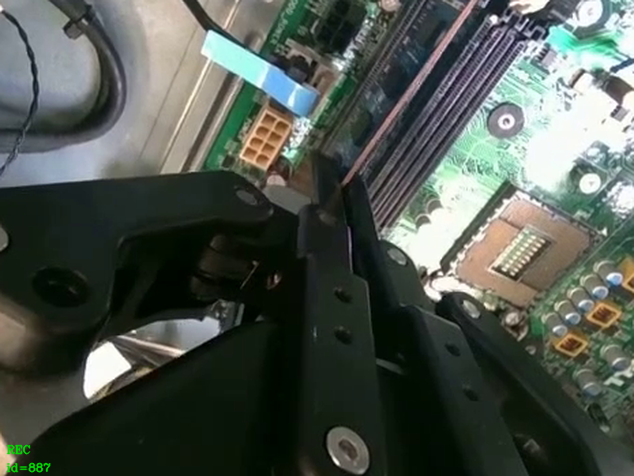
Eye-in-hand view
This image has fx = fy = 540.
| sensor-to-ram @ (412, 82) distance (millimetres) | 159 |
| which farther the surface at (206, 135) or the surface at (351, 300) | surface at (206, 135) |
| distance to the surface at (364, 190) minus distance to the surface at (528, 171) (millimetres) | -37 |
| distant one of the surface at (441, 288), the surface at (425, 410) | surface at (441, 288) |
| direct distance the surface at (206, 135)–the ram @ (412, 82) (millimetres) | 72 |
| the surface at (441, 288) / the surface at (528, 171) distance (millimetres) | 55 |
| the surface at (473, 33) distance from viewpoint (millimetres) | 153 |
